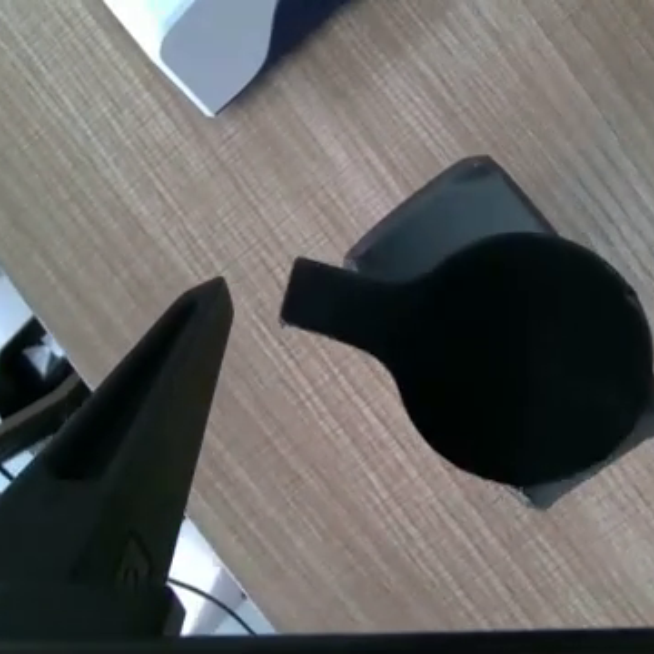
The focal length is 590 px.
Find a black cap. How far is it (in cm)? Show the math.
Pixel: (525, 373)
Endpoints: (456, 253), (486, 476)
Size in pixels = √((486 - 456)² + (476 - 253)²) = 225 px
Physical size ≈ 2.8 cm
Distance = focal length × physical size / size in pixels = 590 × 2.8 / 225 = 7.3 cm
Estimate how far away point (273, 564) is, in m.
0.219
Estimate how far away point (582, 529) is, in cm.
20.8
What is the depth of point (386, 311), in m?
0.073
